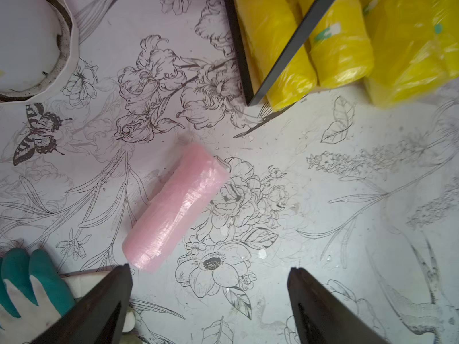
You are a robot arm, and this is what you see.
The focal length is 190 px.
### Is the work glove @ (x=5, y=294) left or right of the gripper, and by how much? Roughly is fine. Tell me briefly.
Close to 23 centimeters to the left.

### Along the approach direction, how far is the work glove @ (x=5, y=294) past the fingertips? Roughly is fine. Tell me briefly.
7 centimeters or so.

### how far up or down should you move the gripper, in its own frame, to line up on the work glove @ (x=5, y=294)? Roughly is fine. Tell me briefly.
You'd move 13 centimeters down.

